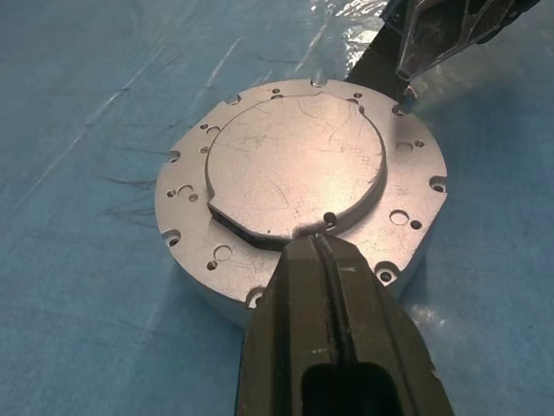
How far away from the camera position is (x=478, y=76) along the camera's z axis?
0.201 m

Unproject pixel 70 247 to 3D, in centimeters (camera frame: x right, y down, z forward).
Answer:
(-9.2, 1.8, 16.4)

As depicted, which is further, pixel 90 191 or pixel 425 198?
pixel 90 191

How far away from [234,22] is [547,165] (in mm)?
225

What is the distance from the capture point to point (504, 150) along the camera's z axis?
166 millimetres

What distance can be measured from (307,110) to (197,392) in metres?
0.102

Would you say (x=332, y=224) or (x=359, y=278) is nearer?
(x=359, y=278)

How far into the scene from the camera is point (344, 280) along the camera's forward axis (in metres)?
0.072

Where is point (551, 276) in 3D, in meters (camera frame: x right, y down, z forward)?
(0.094, 0.023, 0.128)

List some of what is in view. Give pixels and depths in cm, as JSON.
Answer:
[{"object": "lid", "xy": [297, 158], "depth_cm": 12.0}]

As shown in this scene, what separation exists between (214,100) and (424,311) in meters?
0.161

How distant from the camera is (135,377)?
124mm

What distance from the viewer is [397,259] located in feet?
0.340

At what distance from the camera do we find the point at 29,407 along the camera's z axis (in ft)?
0.401

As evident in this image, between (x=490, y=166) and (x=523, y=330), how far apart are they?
0.238 feet

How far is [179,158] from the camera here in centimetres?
13.7

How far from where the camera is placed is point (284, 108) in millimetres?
135

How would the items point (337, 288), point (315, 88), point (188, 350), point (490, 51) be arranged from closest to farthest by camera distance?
point (337, 288) → point (188, 350) → point (315, 88) → point (490, 51)
